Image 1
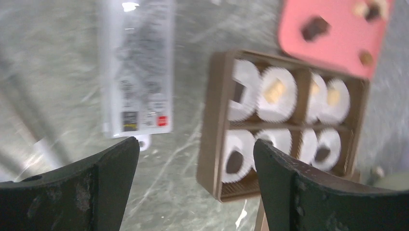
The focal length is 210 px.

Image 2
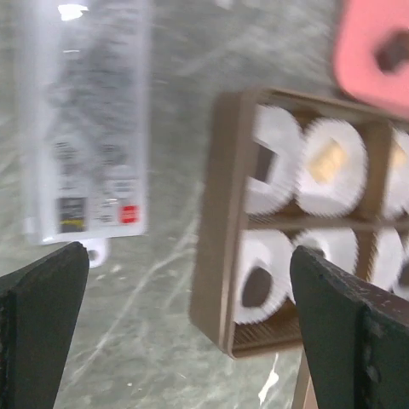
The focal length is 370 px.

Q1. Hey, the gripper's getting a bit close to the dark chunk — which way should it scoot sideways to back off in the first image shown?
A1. left

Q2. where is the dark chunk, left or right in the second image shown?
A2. right

